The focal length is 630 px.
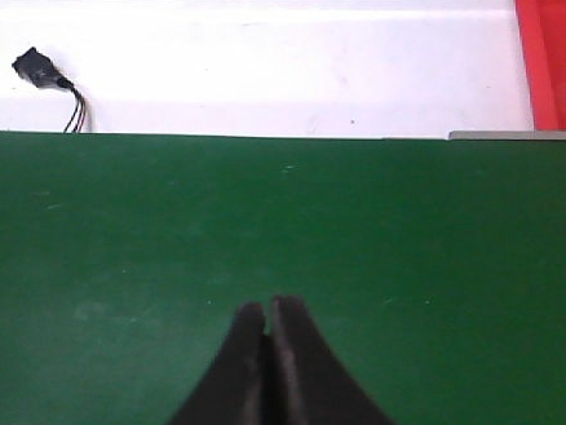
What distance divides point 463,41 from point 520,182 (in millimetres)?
162

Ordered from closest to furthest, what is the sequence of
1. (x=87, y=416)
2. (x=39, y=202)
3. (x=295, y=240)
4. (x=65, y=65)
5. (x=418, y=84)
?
(x=87, y=416)
(x=295, y=240)
(x=39, y=202)
(x=418, y=84)
(x=65, y=65)

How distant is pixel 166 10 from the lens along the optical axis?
44.9cm

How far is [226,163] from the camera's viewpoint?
0.306 m

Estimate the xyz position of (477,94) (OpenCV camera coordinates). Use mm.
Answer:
(121, -73, 394)

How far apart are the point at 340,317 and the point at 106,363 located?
10.0 centimetres

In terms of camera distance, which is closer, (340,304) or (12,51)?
(340,304)

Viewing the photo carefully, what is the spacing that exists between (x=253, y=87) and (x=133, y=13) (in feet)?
0.375

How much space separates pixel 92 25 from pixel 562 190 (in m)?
0.333

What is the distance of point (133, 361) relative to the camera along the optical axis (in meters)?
0.269

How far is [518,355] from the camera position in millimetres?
254

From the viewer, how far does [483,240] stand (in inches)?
10.86

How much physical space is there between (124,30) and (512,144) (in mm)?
282

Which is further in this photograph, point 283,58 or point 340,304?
point 283,58

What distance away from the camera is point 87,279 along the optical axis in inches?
11.32

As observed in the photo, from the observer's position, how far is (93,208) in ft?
0.993

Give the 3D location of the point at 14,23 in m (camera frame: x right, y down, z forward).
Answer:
(-0.195, -0.137, 0.454)

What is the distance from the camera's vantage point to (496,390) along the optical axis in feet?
0.815

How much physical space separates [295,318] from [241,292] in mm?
174

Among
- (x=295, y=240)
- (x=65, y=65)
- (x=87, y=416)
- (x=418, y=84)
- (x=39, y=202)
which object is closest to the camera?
(x=87, y=416)

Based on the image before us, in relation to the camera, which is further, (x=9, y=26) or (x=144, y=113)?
(x=9, y=26)

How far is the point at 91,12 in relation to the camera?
0.454 m

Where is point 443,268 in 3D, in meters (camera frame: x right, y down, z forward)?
(0.068, 0.023, 0.272)
